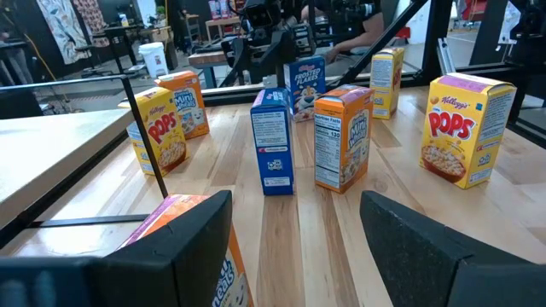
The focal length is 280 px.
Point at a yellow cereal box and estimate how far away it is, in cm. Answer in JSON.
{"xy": [471, 99], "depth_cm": 29.9}
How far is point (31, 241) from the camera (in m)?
0.342
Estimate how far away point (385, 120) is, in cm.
54.5
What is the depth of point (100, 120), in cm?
25.6
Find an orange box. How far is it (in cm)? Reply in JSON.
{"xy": [181, 82], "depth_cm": 52.1}
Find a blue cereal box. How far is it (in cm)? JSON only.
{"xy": [304, 72], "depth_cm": 54.2}
